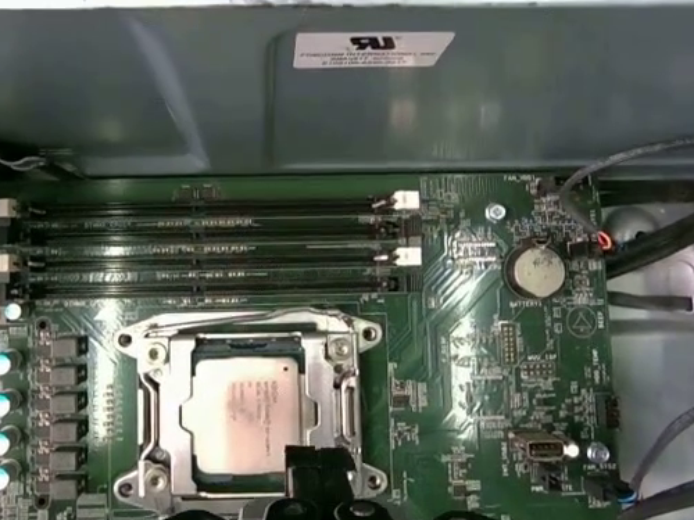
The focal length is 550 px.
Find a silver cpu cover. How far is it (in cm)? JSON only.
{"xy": [238, 386], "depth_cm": 20.3}
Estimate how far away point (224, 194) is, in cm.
21.7
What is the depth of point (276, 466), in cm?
20.1
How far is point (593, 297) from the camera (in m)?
0.22
